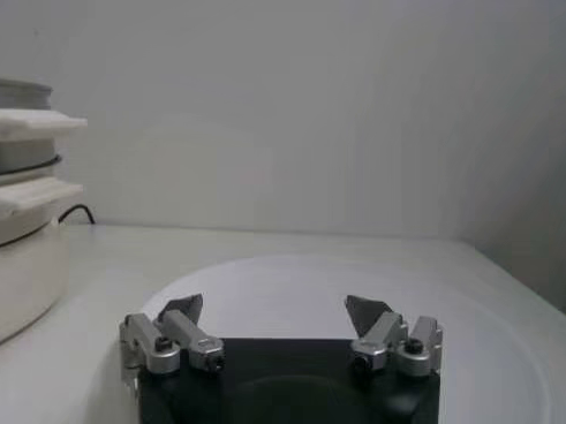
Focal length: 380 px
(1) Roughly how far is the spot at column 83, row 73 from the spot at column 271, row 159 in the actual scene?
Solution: Approximately 34.3 centimetres.
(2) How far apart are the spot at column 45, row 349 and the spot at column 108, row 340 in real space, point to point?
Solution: Approximately 5.3 centimetres.
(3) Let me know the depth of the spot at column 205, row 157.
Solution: Approximately 61.7 centimetres.
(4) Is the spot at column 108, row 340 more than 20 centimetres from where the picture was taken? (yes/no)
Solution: Yes.
